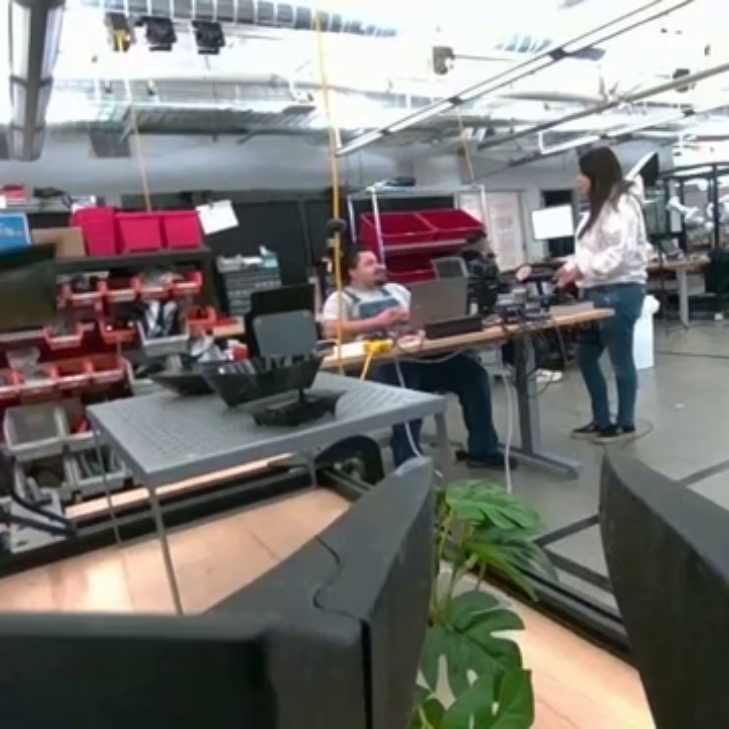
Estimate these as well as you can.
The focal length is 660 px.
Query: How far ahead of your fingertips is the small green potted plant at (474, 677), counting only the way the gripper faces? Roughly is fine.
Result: 16 centimeters forward.
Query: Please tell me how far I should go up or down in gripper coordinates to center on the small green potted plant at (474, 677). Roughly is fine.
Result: 20 centimeters down.
